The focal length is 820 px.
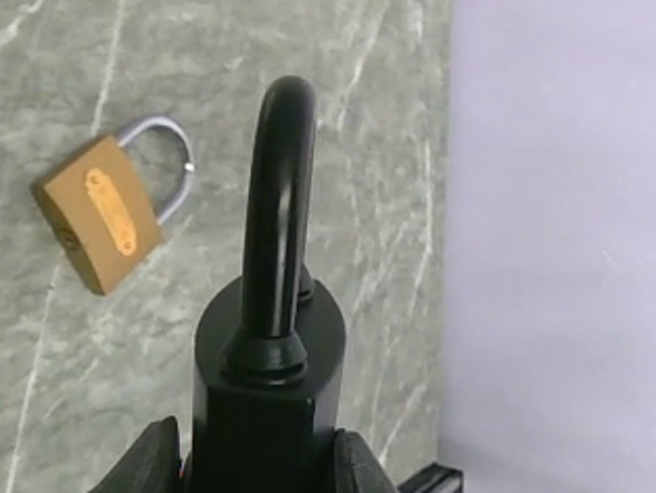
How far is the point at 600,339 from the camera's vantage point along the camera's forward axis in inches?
29.67

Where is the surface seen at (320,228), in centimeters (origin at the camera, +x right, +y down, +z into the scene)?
(-0.6, -1.2, 60.7)

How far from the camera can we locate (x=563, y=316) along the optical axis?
77.1cm

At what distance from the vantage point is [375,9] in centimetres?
64.8

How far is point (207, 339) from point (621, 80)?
2.211 ft

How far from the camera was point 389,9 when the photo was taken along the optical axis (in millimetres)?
667

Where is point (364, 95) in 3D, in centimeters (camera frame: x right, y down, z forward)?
(2.7, -11.4, 64.5)

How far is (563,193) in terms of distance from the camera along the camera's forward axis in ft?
2.497

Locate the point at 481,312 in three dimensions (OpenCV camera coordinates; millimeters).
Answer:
(152, 67, 816)

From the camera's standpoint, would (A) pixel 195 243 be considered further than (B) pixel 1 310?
Yes

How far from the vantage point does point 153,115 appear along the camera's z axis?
1.484ft

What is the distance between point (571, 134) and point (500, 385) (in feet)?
0.814

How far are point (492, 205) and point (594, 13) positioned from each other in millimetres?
187

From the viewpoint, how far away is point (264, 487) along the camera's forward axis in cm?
12.3

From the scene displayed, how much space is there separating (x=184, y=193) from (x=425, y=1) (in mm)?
337

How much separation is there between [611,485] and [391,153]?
0.378m

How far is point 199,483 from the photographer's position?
0.123 metres

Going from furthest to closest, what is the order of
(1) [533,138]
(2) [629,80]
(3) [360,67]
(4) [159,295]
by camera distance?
(1) [533,138] > (2) [629,80] > (3) [360,67] > (4) [159,295]

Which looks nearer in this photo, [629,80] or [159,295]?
[159,295]

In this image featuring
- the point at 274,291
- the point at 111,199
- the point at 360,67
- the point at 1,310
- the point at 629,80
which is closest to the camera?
the point at 274,291

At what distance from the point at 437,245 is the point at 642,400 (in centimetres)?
23.2

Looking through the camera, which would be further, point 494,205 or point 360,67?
point 494,205

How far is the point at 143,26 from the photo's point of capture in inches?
17.78
